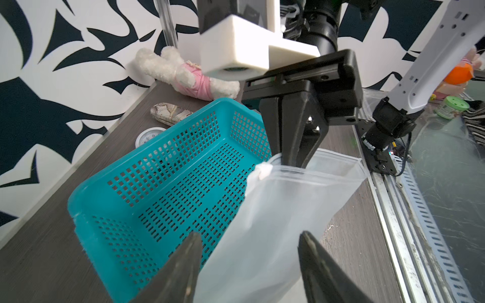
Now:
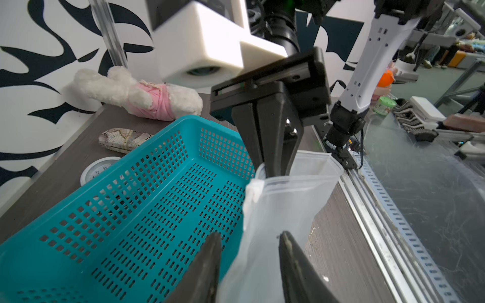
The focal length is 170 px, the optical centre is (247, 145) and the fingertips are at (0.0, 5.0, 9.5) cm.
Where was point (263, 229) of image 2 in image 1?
[269, 210]
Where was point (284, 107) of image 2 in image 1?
[307, 105]
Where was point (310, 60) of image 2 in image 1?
[340, 63]
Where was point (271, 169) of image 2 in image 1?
[286, 160]
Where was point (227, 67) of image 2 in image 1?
[254, 68]
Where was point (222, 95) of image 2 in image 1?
[254, 86]
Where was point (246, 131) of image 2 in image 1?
[269, 123]
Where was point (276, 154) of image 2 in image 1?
[293, 147]
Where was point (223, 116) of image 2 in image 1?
[252, 106]
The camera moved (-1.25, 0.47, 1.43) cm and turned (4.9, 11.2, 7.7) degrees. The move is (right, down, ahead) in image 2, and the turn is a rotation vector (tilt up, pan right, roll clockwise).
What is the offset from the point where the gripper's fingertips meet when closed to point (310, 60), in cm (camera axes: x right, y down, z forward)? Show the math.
In image 1: (340, 63)
Lens distortion: small
Without the rotation = (340, 63) rotated by (-4.9, -11.2, -7.7) degrees = (289, 77)
Parallax in x = 289 - 310 = -21 px
Pixels from centre = 289 - 247 = 42 px
Depth = (focal length * move right - pixels from centre * move ahead) / parallax = (170 * (-1.25) - 42 * 1.43) / (-21) = (-212.5 - 60.06) / (-21) = -272.56 / (-21) = 13.0 cm
Right of the camera ≈ 4.8 cm
Down from the camera ≈ -6.1 cm
From the fingertips = (right, down, depth) - fingertips = (4.8, -6.1, 13.0) - (0.0, 5.0, 9.5) = (4.8, -11.1, 3.5) cm
Between the fingers? no
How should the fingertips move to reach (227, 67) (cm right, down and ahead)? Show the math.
In image 1: (254, 68)
Lens distortion: small
Without the rotation = (254, 68) rotated by (-4.9, -11.2, -7.7) degrees = (212, 86)
Parallax in y = 86 - 67 = 19 px
Pixels from centre = 86 - 145 = -59 px
Depth = (focal length * move down - pixels from centre * move ahead) / parallax = (170 * 0.47 - (-59) * 1.43) / 19 = (79.9 - (-84.37)) / 19 = 164.27 / 19 = 8.6 cm
Right of the camera ≈ -1.0 cm
Down from the camera ≈ -3.7 cm
From the fingertips = (right, down, depth) - fingertips = (-1.0, -3.7, 8.6) - (0.0, 5.0, 9.5) = (-1.0, -8.7, -0.9) cm
Between the fingers? no
